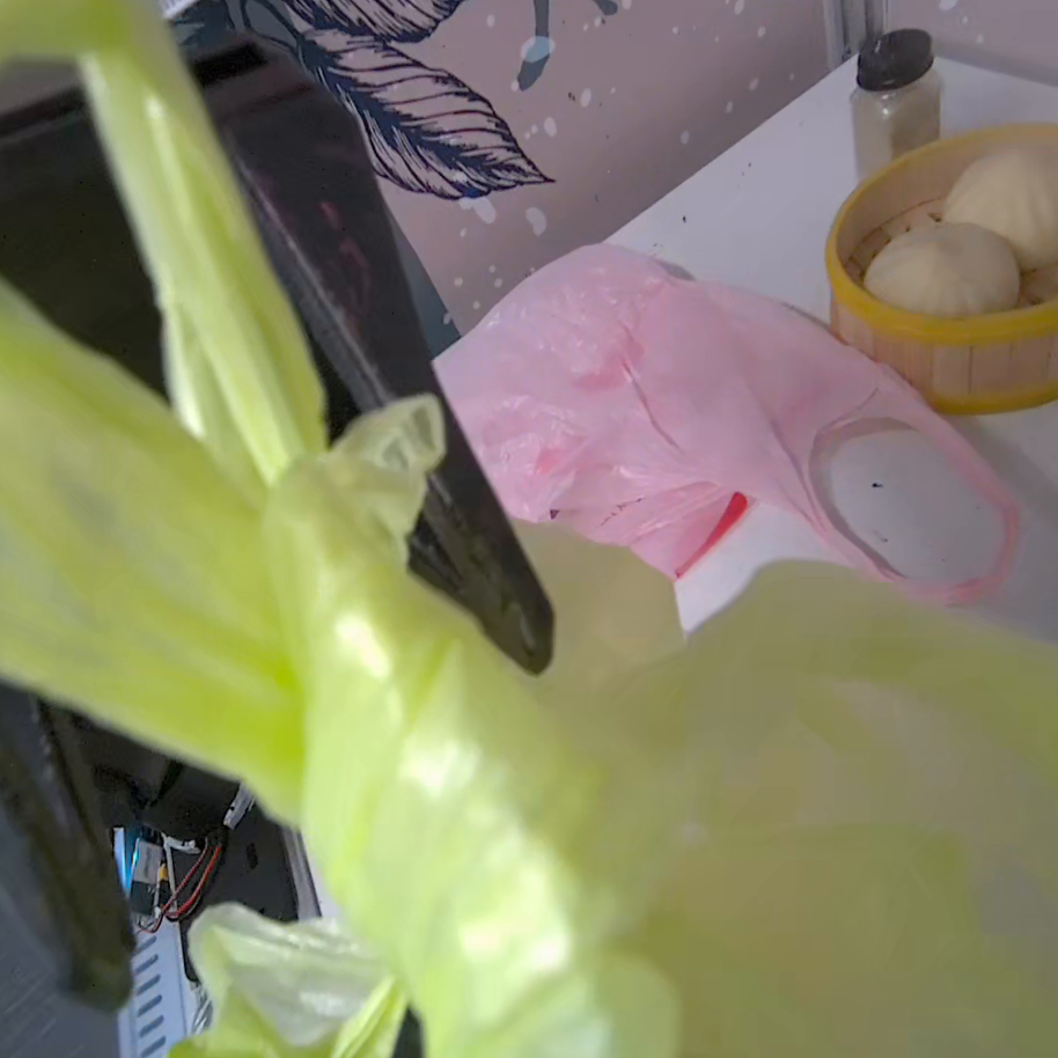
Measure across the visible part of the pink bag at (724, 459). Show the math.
Actual span: about 18.3 cm
Edge pixels: (688, 566), (779, 302)
Span in the image = sqrt((779 - 688)^2 + (566 - 302)^2) = 279 px
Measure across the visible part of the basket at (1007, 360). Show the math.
Actual span: about 16.8 cm
Edge pixels: (989, 128), (1010, 409)
Span in the image = sqrt((1010 - 989)^2 + (409 - 128)^2) = 282 px
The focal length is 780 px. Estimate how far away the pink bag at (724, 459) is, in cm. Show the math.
Distance from the camera = focal length * actual span / span in the image = 780 * 18.3 / 279 = 51.2 cm
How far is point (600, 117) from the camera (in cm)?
70.4
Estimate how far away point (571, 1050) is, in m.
0.061
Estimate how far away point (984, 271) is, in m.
0.418
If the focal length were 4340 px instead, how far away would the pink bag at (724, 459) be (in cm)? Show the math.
Distance from the camera = focal length * actual span / span in the image = 4340 * 18.3 / 279 = 284.7 cm
